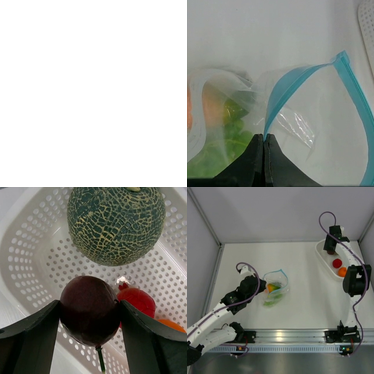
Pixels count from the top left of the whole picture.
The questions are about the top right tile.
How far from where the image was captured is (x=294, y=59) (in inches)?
17.35

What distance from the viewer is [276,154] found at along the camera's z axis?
0.345 feet

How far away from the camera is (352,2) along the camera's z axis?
22.93 inches

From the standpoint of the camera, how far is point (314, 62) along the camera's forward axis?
0.471m

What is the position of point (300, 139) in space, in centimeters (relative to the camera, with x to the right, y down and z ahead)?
(3.6, 8.4, 41.8)

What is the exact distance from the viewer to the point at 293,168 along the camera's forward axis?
88mm

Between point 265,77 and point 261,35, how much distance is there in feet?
0.244

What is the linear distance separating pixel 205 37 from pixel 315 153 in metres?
0.284

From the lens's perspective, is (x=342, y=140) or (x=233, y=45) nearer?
(x=233, y=45)

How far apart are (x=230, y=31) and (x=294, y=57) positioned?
13.4 centimetres

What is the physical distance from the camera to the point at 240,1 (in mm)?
393

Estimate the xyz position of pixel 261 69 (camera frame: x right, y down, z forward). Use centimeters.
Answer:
(-3.4, -4.1, 39.3)

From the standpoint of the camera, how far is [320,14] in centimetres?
50.7

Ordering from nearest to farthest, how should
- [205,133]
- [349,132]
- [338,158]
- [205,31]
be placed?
[205,133] → [205,31] → [338,158] → [349,132]

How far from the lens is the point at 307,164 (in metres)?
0.418

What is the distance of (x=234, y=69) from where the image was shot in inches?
14.30

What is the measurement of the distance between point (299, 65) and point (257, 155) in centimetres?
35.8

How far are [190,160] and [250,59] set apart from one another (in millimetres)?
189

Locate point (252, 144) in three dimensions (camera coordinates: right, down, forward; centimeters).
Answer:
(-1.5, 2.7, 12.0)

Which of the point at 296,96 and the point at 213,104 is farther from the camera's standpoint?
the point at 296,96

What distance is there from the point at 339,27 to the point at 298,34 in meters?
0.133

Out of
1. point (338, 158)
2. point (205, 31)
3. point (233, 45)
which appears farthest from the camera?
point (338, 158)
